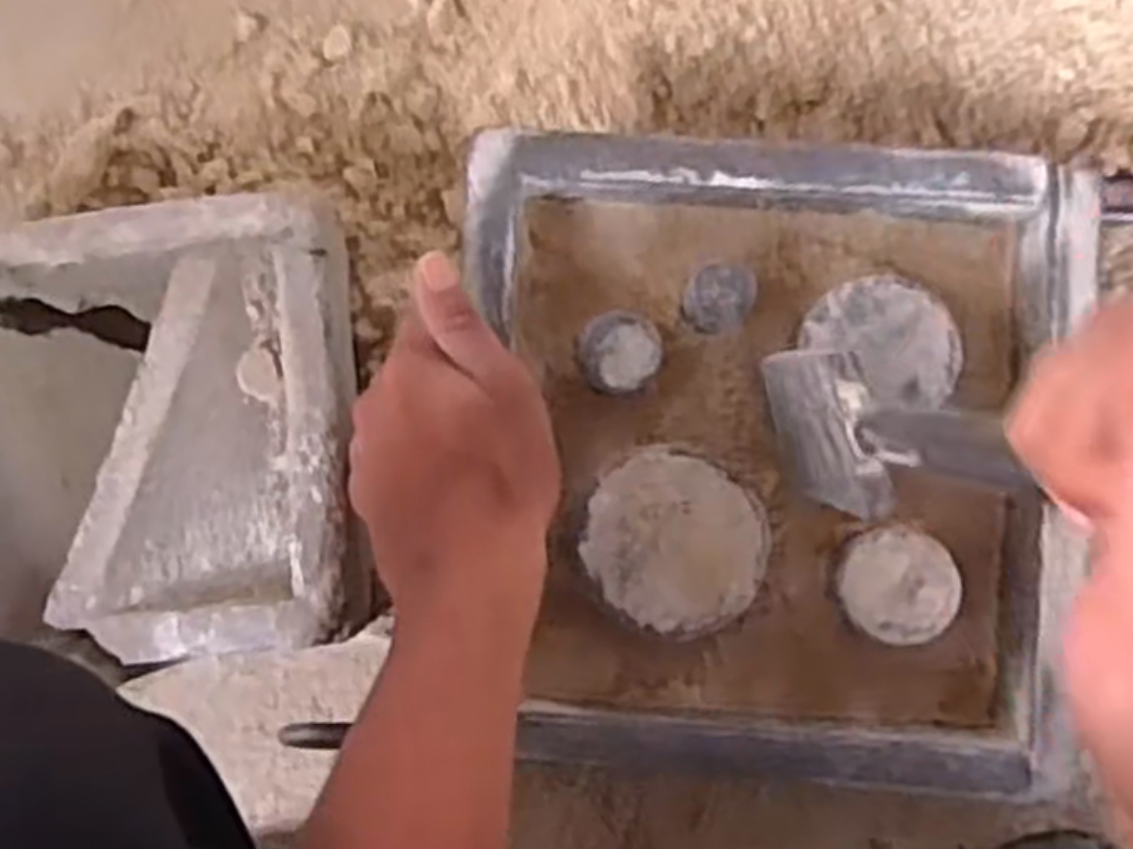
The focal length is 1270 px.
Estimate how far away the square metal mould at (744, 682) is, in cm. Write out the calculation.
Edge pixels: (780, 144), (780, 777)
Real size ≈ 24.8 cm
Size in the image = 777 − 144 = 633 px
Distance = focal length × real size / size in the image = 1270 × 24.8 / 633 = 49.8 cm
